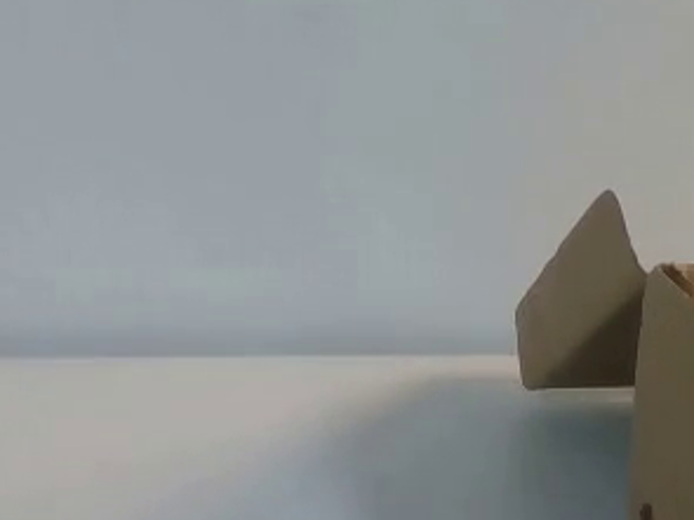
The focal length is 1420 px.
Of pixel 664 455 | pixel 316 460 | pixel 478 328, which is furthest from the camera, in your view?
pixel 478 328

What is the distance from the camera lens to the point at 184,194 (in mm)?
758

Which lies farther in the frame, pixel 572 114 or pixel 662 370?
pixel 572 114

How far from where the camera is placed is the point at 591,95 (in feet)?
2.48

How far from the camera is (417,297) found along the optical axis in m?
0.79

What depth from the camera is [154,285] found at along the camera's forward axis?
0.78 m

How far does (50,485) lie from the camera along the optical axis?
629 millimetres

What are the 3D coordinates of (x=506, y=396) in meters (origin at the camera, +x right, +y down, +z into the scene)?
(0.083, 0.071, 0.739)

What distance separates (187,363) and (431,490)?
7.32 inches

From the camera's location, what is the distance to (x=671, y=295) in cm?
51.8

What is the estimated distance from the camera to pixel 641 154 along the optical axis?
0.77 metres

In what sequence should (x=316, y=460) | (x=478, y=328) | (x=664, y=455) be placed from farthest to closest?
1. (x=478, y=328)
2. (x=316, y=460)
3. (x=664, y=455)

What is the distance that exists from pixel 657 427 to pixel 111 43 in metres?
0.35

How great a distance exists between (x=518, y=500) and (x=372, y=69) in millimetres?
241

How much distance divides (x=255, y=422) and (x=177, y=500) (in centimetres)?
8.7

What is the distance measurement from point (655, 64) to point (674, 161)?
5.7 cm

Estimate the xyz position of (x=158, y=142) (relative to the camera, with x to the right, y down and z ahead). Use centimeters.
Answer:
(-9.8, -6.1, 74.6)

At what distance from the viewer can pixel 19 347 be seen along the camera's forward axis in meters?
0.78

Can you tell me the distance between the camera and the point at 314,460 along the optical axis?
0.66m

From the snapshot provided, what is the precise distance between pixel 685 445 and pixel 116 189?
1.188 ft

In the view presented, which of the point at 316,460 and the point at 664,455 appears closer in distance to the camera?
the point at 664,455

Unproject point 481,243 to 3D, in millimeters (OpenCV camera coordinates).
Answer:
(74, -9, 783)
